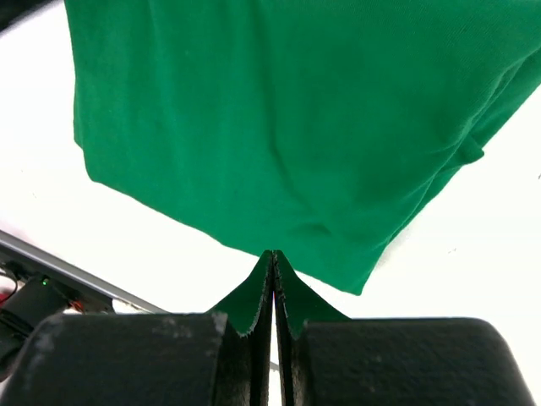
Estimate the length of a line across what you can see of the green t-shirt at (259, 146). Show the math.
Actual size: about 23.3 cm
Edges: (81, 146), (482, 146)
Size in pixels = 482 - 81 = 401 px
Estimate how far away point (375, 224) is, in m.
0.180
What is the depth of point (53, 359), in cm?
3.1
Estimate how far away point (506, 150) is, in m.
0.162
